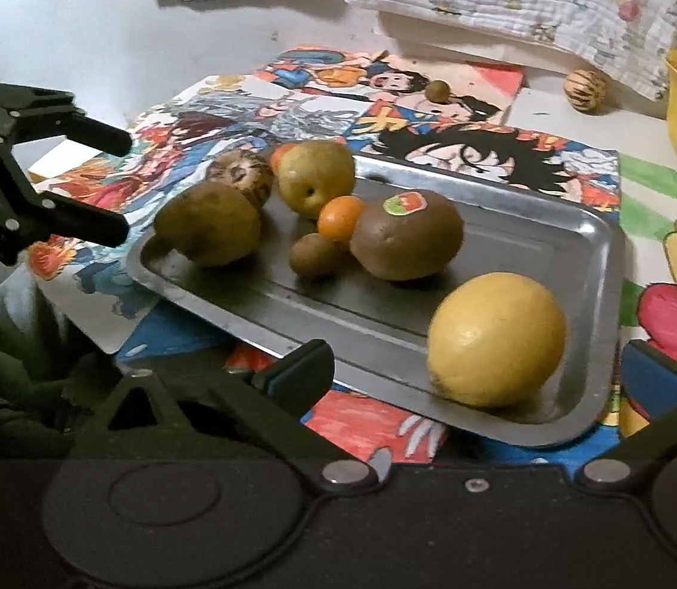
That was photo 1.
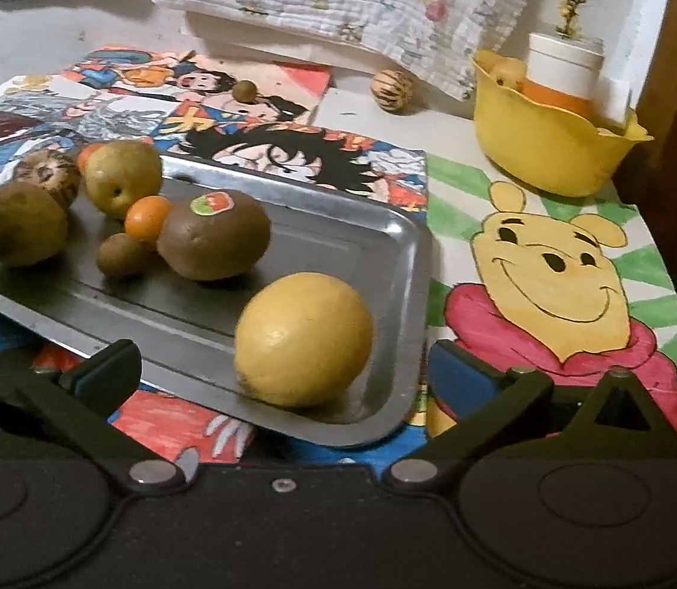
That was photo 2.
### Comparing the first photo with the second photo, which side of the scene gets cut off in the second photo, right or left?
left

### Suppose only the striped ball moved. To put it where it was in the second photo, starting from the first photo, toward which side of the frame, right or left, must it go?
left

